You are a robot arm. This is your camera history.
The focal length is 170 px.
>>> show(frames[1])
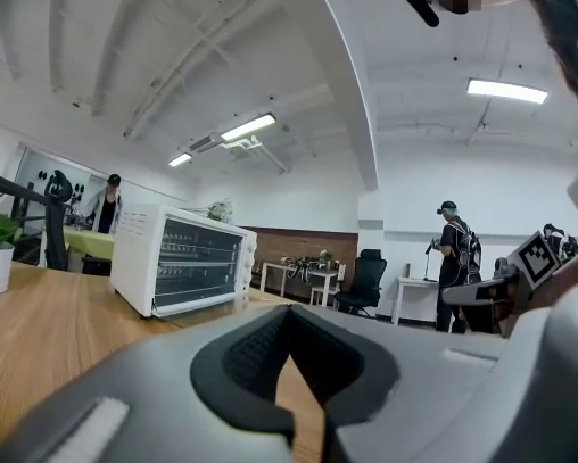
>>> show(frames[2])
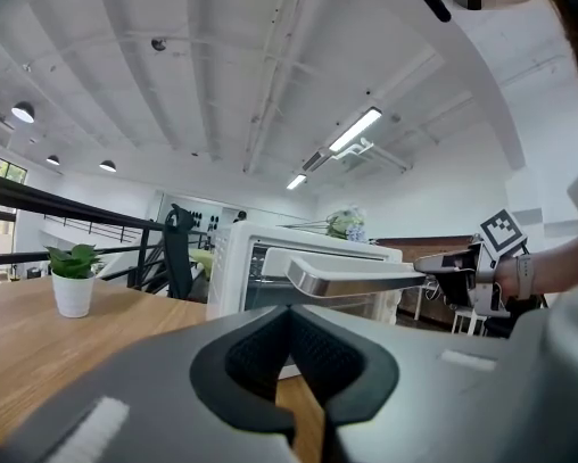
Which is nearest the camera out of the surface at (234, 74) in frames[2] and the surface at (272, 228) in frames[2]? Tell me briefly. Closer: the surface at (272, 228) in frames[2]
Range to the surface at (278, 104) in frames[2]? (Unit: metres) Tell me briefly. Approximately 2.63 m.
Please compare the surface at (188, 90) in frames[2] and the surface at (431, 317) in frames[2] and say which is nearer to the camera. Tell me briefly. The surface at (431, 317) in frames[2], it seems.
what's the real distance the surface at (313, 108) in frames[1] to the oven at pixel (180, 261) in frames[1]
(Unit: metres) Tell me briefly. Roughly 3.05 m.
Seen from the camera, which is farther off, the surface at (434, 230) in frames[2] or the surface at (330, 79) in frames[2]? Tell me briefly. The surface at (434, 230) in frames[2] lies farther out.
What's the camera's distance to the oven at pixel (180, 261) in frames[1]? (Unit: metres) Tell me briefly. 0.42 m or so.
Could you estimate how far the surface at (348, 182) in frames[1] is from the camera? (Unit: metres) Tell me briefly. 3.19 m from the camera.
